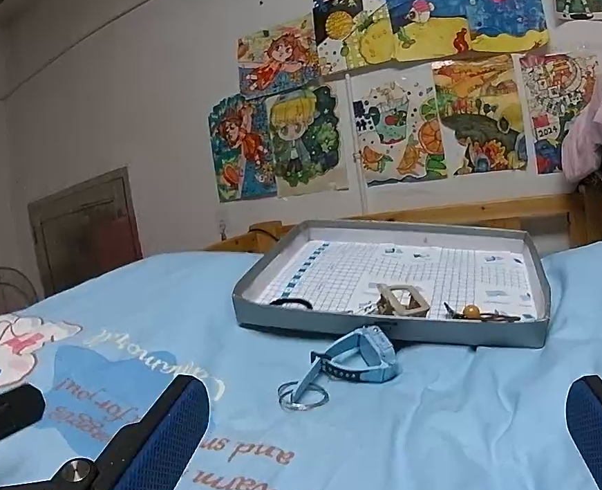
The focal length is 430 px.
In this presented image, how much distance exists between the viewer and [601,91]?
2.013 feet

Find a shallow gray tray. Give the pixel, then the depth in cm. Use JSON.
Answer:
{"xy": [531, 333], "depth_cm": 36.2}

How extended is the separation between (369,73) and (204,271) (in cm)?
95.4

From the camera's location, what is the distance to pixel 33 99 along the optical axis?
6.550ft

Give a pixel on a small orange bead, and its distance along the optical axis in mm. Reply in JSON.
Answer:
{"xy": [473, 309], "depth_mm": 412}

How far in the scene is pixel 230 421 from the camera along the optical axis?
1.117 feet

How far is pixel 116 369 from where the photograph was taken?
410 millimetres

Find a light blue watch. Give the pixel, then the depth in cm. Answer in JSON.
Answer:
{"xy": [363, 357], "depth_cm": 41.5}

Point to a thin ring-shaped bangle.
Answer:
(303, 400)

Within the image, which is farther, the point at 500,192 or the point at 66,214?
the point at 66,214

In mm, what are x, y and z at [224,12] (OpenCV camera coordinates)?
(-326, -874, 1443)

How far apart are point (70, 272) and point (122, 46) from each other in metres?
1.166

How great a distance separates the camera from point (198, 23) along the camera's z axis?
1.495 m

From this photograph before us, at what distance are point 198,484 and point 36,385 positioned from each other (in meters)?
0.231

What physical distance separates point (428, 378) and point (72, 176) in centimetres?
207.1

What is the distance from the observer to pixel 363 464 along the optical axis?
25.0 cm

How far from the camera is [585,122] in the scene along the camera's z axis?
34.43 inches

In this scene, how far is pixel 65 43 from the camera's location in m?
1.830

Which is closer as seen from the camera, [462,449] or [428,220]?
[462,449]

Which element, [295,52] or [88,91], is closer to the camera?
[295,52]

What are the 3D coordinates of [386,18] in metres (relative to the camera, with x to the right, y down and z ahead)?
(0.247, -0.736, 1.224)
